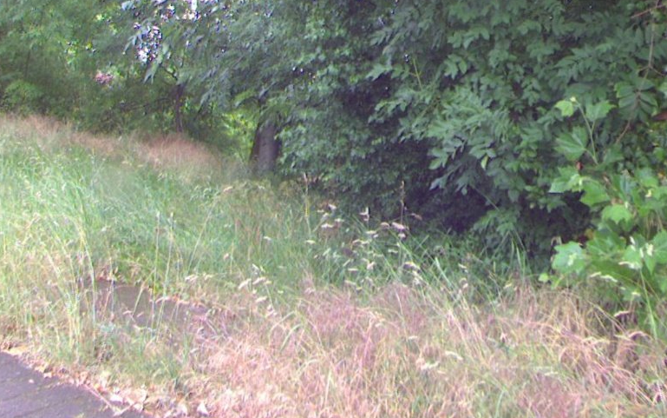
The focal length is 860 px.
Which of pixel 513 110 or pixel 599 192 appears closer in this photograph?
pixel 599 192

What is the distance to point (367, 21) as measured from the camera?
19.4 ft

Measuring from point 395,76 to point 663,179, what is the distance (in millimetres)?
1509

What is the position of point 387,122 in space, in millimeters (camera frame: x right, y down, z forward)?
(336, -537, 5431)

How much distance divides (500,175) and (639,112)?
2.41ft

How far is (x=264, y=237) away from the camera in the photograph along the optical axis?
5871mm

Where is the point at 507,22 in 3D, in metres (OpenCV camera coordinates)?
(0.90, -0.93, 4.37)

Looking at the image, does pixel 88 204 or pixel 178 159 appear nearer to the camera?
pixel 88 204

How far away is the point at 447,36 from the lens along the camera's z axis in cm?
462

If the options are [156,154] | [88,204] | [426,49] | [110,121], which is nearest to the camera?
[426,49]

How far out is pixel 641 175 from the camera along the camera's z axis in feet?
14.5

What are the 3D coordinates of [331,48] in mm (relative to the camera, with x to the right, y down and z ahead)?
(-12, -986, 5391)

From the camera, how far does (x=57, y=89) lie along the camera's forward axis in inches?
633

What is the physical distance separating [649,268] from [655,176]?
80 cm

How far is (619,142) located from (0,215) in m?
4.82

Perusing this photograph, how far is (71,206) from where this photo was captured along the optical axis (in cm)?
653

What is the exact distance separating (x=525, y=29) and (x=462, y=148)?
26.5 inches

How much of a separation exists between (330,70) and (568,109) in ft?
6.17

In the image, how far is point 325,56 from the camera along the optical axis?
5383 millimetres

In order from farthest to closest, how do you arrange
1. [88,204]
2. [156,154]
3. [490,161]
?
[156,154], [88,204], [490,161]

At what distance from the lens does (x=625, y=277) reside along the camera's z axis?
3.73m

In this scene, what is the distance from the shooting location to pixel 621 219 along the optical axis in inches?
147

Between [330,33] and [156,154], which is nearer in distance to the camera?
[330,33]
